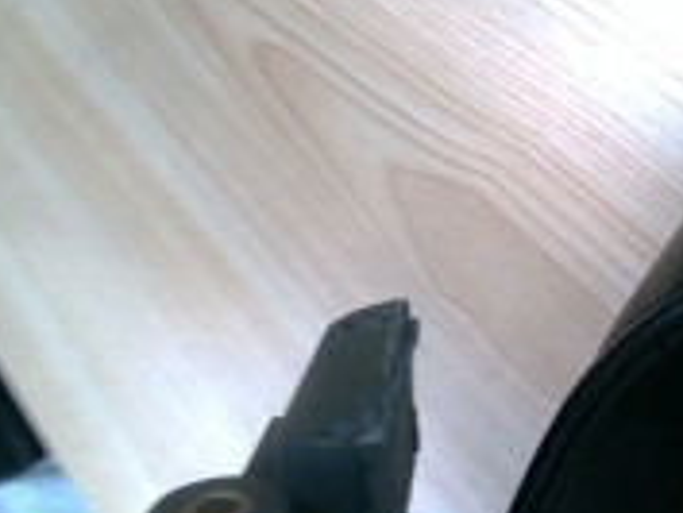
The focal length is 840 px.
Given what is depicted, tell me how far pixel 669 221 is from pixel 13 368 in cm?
20.1

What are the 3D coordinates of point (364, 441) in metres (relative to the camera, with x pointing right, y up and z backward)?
(0.002, -0.016, -0.074)

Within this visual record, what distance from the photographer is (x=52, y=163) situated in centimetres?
27.7

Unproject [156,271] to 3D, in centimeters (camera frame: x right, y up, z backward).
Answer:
(-4.9, -0.5, -24.3)

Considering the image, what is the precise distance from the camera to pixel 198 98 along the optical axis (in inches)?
9.64

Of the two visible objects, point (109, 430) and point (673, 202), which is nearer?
point (673, 202)

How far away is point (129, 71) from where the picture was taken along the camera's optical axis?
26.4 centimetres

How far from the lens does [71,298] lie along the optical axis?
261mm

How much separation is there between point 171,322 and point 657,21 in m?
0.145

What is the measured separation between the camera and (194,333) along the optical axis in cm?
23.0

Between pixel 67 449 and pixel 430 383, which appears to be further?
pixel 67 449

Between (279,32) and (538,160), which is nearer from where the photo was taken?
(538,160)

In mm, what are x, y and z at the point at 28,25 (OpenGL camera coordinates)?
(-98, 73, -296)

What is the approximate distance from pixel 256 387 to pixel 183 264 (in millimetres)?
43

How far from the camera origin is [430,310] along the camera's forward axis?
18.9 centimetres

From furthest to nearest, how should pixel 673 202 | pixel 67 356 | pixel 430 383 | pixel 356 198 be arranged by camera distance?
pixel 67 356 → pixel 356 198 → pixel 430 383 → pixel 673 202

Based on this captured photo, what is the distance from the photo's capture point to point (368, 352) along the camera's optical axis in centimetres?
9.0

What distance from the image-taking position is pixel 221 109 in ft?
0.784

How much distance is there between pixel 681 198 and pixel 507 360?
0.162 ft

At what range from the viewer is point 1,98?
0.298m

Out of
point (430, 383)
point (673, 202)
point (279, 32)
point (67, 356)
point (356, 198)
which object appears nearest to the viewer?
point (673, 202)

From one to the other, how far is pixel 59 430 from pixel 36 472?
0.058 metres

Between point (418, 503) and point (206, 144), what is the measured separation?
0.115m
